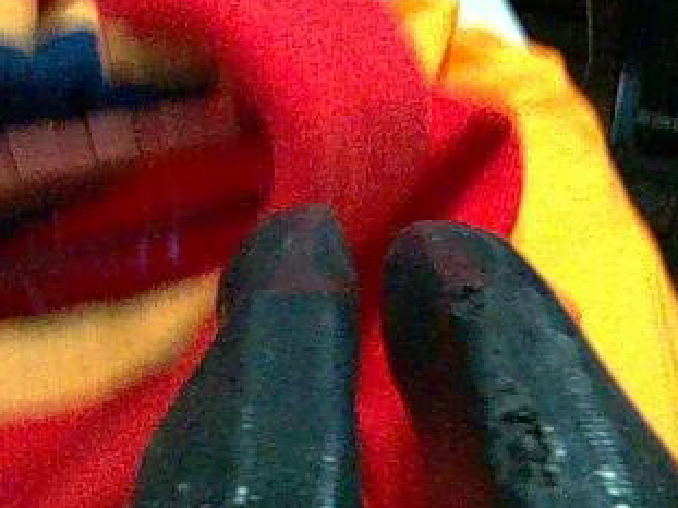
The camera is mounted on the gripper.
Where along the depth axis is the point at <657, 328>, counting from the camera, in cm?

28.4 cm

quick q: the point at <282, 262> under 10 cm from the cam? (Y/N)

Y

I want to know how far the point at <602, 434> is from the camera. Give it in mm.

63 mm

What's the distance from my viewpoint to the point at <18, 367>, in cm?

16.4 cm

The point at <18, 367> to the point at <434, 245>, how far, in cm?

10.7 cm

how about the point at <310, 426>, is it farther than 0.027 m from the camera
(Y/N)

Y

